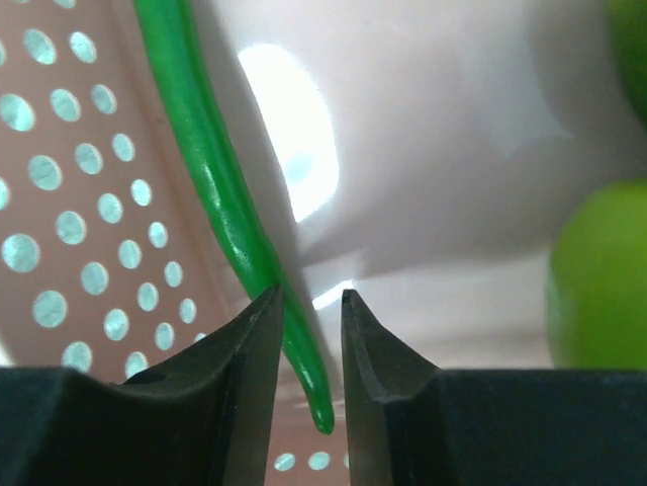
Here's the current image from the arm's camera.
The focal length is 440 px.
How far off is pixel [558, 266] from the green chili located at [214, 172]? Roughly is fine. Roughly 102 millimetres
please estimate depth for pixel [229, 369]
Roughly is fine. Roughly 79 millimetres
I'd like the distance from the camera to the green chili located at [214, 172]. Roughly is fine. Roughly 137 millimetres
Can you tell me which is farther away, pixel [507, 258] or pixel [558, 266]? Pixel [507, 258]
